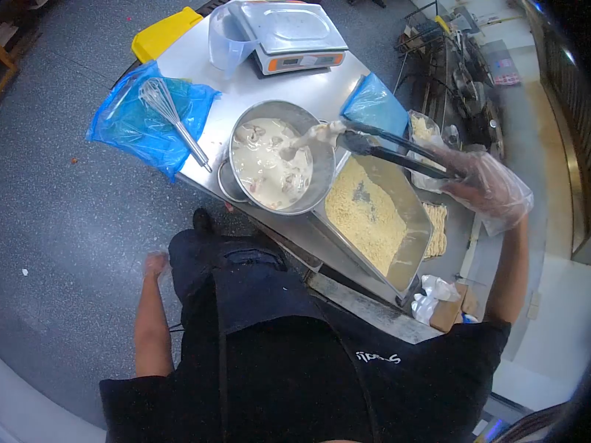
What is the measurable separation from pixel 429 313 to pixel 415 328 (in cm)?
20.7

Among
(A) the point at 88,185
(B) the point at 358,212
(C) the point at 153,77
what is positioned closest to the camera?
(C) the point at 153,77

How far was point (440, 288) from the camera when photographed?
875 millimetres

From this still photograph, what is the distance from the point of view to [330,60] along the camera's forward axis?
1.977ft

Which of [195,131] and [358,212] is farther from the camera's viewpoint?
[358,212]

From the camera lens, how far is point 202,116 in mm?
503

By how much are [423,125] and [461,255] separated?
952 mm

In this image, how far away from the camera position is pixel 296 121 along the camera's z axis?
1.747ft

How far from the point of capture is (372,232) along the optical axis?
792mm

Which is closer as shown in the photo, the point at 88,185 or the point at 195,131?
the point at 195,131

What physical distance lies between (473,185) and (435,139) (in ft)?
2.748

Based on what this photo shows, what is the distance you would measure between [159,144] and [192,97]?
150mm

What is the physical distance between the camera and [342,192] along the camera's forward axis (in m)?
0.725

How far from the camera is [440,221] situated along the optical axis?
37.39 inches

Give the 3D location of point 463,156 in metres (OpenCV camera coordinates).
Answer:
(0.217, -0.082, 0.223)

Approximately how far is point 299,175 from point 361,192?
0.937 ft

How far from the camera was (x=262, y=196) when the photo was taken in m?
0.550

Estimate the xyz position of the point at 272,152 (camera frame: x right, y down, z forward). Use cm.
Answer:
(-5.4, -17.0, 54.2)

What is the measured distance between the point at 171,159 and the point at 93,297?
110.5 cm

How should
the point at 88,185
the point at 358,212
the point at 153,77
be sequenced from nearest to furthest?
the point at 153,77 → the point at 358,212 → the point at 88,185

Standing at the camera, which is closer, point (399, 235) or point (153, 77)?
point (153, 77)

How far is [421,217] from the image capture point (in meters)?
0.767

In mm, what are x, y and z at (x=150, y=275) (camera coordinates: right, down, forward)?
(-382, 144, 504)
